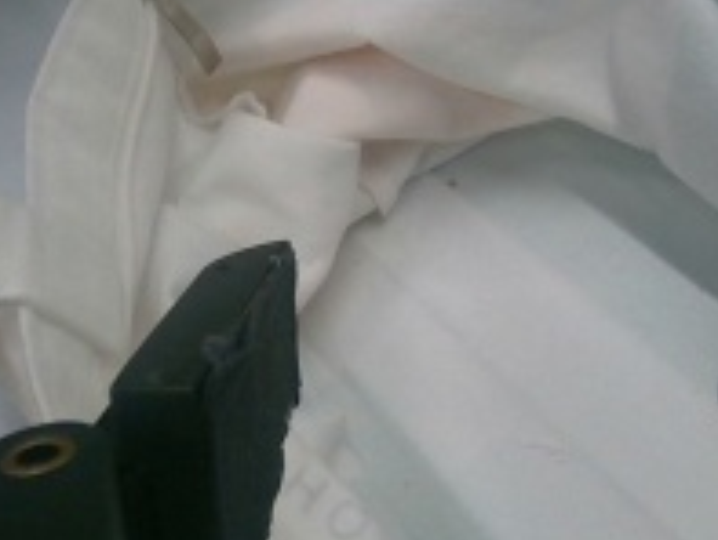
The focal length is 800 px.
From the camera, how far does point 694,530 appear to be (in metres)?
0.182

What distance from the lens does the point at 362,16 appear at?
0.230m

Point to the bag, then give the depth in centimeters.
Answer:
(552, 52), 21.8 centimeters

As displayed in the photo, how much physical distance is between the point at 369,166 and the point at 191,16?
0.074 metres

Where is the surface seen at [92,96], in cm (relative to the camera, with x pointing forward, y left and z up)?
(20.5, 6.6, 4.3)

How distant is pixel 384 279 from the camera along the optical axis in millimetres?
250

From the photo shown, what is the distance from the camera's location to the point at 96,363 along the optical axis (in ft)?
0.551

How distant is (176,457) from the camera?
0.072 m

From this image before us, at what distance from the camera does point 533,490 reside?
7.82 inches

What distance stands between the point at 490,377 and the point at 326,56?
108mm

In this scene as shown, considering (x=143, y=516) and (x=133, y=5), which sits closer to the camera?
(x=143, y=516)

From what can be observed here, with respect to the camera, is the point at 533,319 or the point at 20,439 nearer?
the point at 20,439

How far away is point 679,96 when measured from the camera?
201mm

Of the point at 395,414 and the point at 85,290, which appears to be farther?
the point at 395,414

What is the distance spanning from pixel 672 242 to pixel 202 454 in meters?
0.196

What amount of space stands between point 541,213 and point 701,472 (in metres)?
0.095

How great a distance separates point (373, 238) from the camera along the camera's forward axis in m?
0.260

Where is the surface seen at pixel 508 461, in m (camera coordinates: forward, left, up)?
(0.205, -0.039, -0.050)
